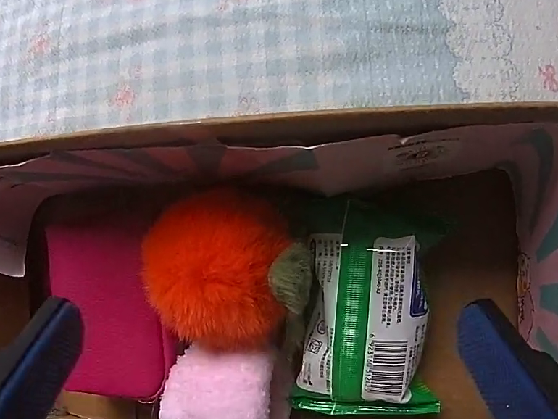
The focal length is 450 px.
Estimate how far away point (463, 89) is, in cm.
22.1
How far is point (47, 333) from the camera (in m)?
0.092
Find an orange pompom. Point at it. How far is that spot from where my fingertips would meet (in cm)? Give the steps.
Where the fingertips would meet: pixel (272, 300), depth ≈ 12.9 cm
Orange pompom: pixel (211, 249), depth ≈ 17.8 cm
Forward = object depth - fingertip depth = 17.8 - 12.9 = 4.9 cm
Right of the fingertips ≈ -2.4 cm
Down from the fingertips ≈ -0.8 cm
Straight-line distance = √(forward² + right² + down²) = √(4.9² + (-2.4)² + (-0.8)²) = 5.5 cm
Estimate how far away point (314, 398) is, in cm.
20.0
